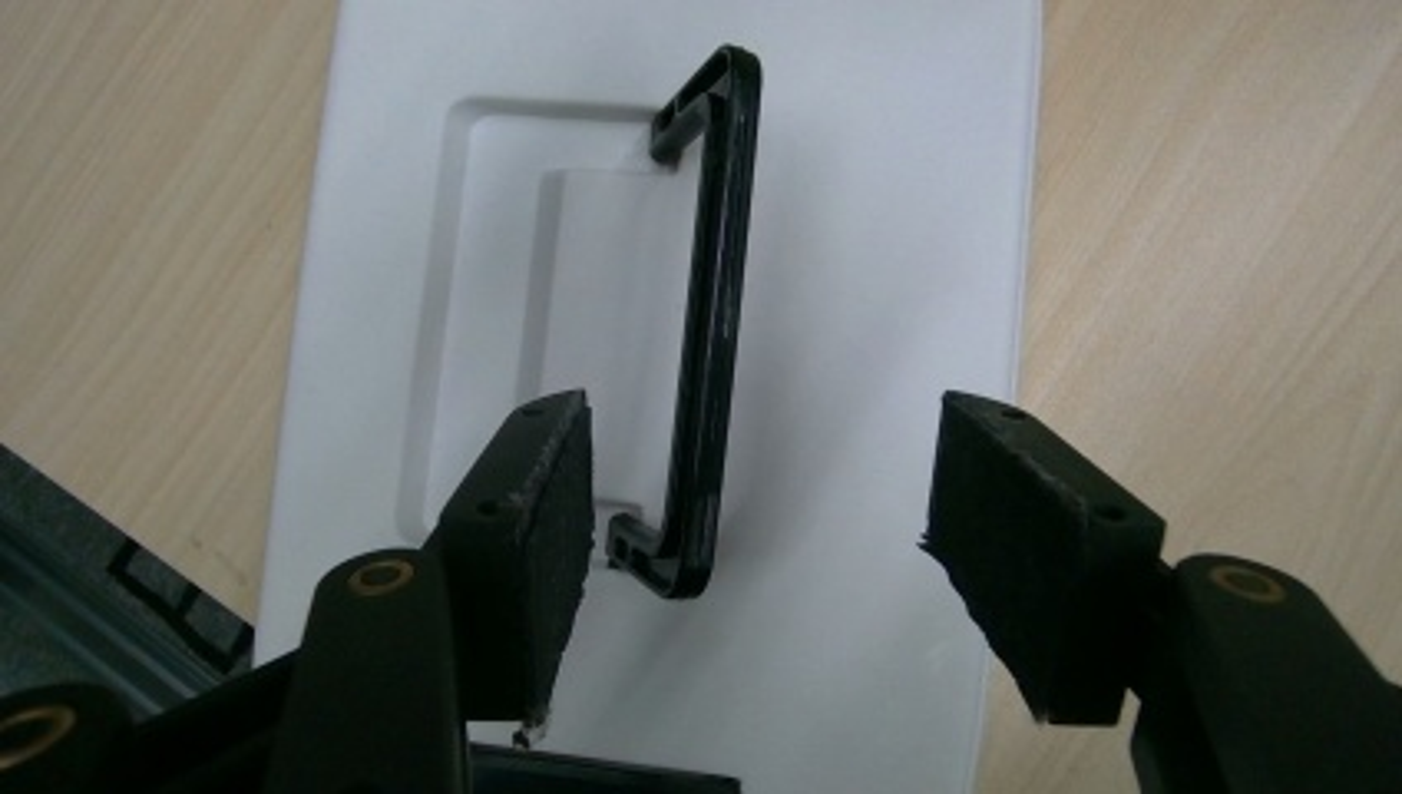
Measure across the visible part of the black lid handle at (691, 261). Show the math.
True size ≈ 10.6 cm
Endpoints: (657, 593), (713, 53)
Size in the image = √((713 - 657)² + (593 - 53)²) = 543 px
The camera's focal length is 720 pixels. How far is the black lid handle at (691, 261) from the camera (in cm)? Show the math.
Distance = focal length · true size / size in the image = 720 · 10.6 / 543 = 14.1 cm
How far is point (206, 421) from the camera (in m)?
0.203
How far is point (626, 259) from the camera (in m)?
0.175
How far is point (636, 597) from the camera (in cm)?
17.1
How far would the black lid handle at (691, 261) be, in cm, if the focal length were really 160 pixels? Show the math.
Distance = focal length · true size / size in the image = 160 · 10.6 / 543 = 3.1 cm
